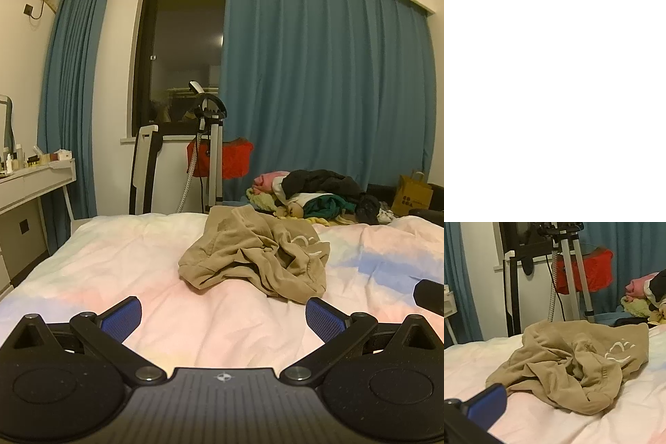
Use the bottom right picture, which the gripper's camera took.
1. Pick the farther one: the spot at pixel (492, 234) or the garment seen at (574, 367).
the spot at pixel (492, 234)
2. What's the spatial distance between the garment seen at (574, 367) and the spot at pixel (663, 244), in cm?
136 cm
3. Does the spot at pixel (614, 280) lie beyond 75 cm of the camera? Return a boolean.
true
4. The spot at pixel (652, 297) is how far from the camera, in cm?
128 cm
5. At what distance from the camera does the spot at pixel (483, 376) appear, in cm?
58 cm
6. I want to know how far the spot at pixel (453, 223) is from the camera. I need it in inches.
72 in
